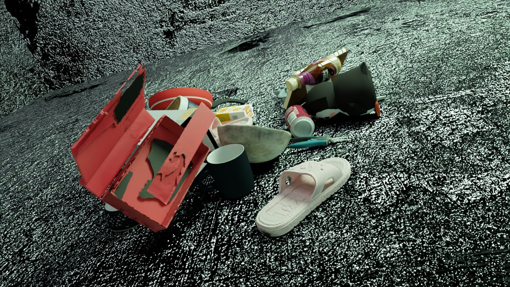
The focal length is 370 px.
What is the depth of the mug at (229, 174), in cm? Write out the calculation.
Opposite edges: (197, 178), (253, 178)
Actual size ≈ 12.3 cm
Size in the image = 253 - 197 = 56 px
Distance = focal length × actual size / size in the image = 370 × 12.3 / 56 = 81.3 cm
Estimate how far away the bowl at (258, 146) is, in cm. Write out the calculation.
Opposite edges: (218, 137), (291, 138)
Actual size ≈ 17.2 cm
Size in the image = √((291 - 218)² + (138 - 137)²) = 73 px
Distance = focal length × actual size / size in the image = 370 × 17.2 / 73 = 87.2 cm
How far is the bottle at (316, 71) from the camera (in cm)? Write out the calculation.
Opposite edges: (286, 87), (340, 60)
Actual size ≈ 16.6 cm
Size in the image = √((340 - 286)² + (87 - 60)²) = 60 px
Distance = focal length × actual size / size in the image = 370 × 16.6 / 60 = 102.4 cm
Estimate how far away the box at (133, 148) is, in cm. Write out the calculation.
Opposite edges: (201, 103), (121, 230)
Actual size ≈ 28.7 cm
Size in the image = √((201 - 121)² + (230 - 103)²) = 150 px
Distance = focal length × actual size / size in the image = 370 × 28.7 / 150 = 70.8 cm
